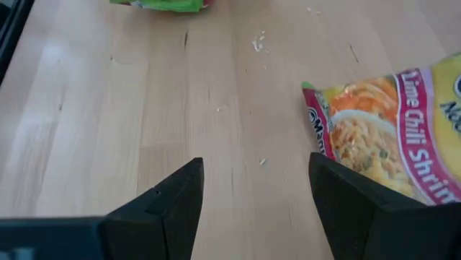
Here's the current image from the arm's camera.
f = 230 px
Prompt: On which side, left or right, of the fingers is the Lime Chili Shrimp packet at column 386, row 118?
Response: right

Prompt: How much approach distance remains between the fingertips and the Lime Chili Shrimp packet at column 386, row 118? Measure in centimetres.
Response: 4.2

